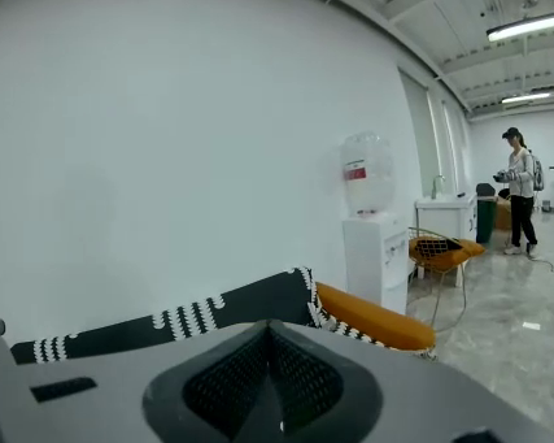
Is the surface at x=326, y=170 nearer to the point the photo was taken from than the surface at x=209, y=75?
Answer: nope
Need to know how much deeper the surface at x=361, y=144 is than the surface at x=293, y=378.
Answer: 940 millimetres
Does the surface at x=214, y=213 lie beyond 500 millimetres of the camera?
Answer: yep
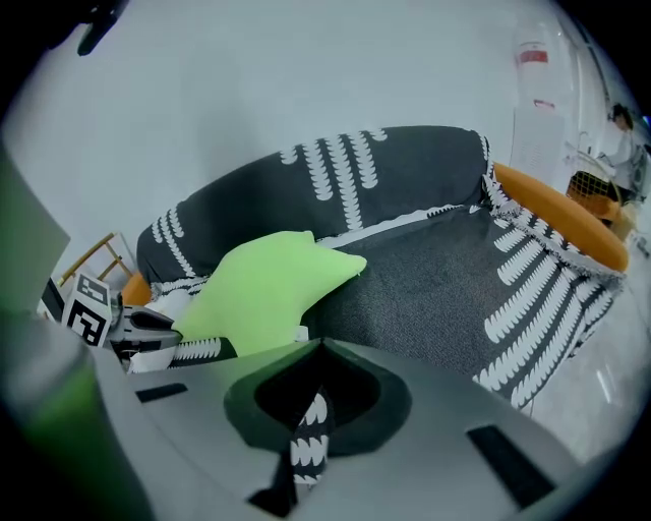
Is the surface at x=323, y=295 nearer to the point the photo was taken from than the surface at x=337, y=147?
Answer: yep
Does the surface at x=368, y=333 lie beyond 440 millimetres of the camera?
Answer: nope
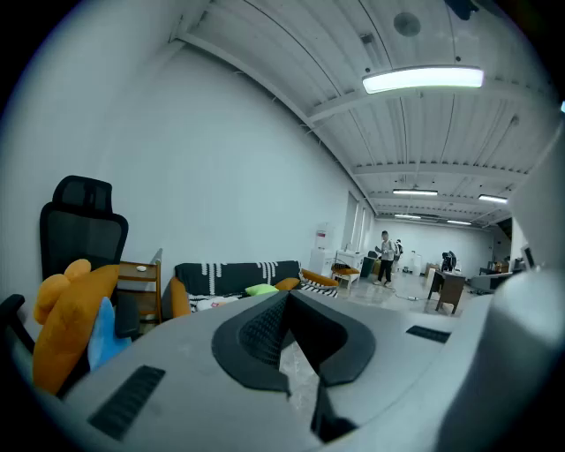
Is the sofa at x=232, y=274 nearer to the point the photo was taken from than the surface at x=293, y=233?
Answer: yep
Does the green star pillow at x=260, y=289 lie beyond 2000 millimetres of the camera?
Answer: nope
